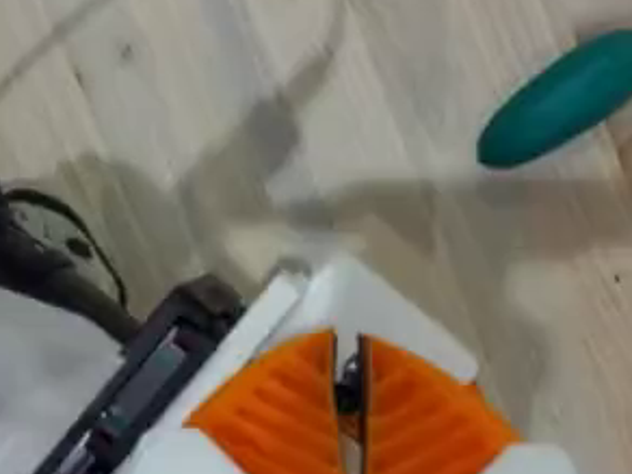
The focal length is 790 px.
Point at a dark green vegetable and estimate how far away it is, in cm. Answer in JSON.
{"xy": [572, 100], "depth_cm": 34.7}
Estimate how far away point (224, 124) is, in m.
0.390
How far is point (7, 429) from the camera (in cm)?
19.1
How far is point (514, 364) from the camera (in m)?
0.397
